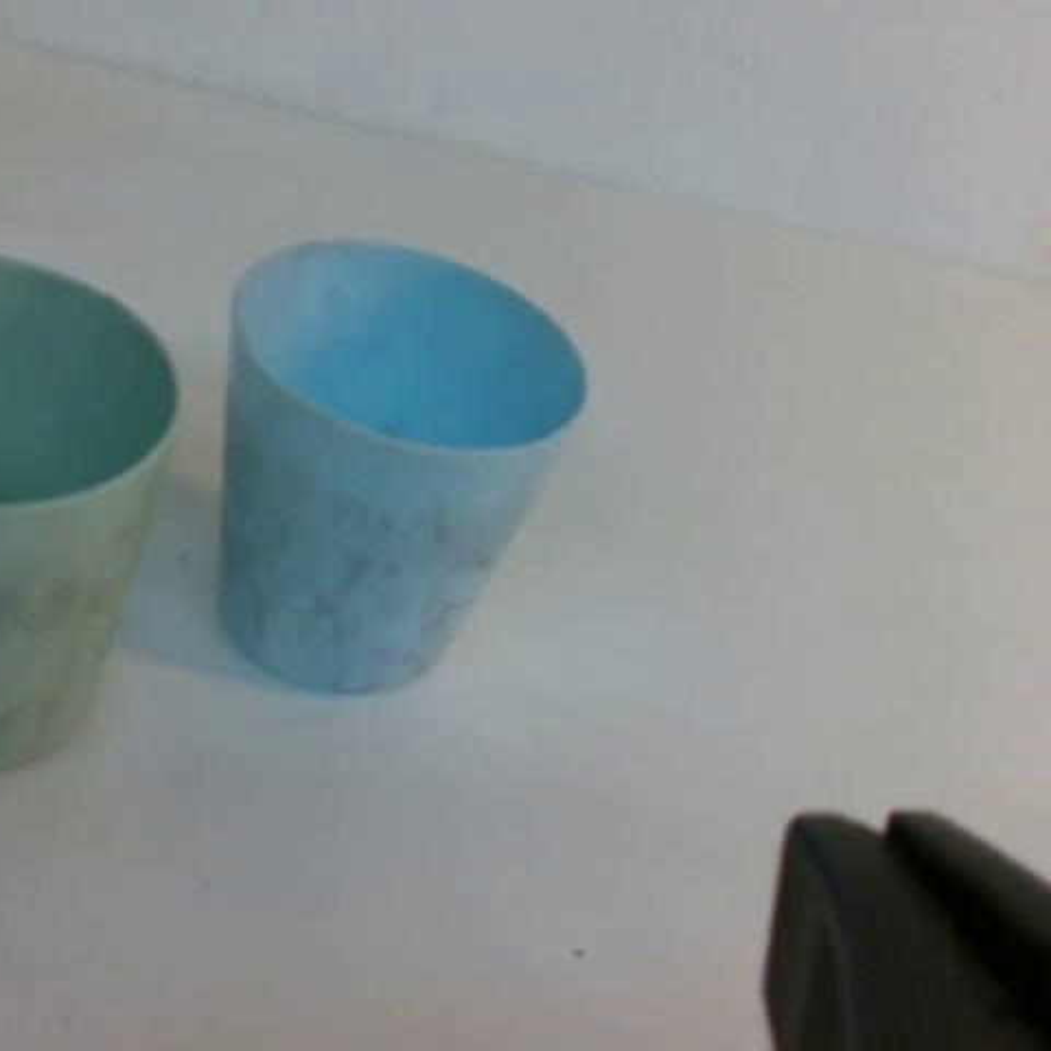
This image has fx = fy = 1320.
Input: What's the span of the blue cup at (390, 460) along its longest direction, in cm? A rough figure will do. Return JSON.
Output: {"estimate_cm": 11}
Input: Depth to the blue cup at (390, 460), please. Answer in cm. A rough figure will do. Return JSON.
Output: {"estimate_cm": 26}
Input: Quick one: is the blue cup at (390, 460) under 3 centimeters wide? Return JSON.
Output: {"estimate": false}
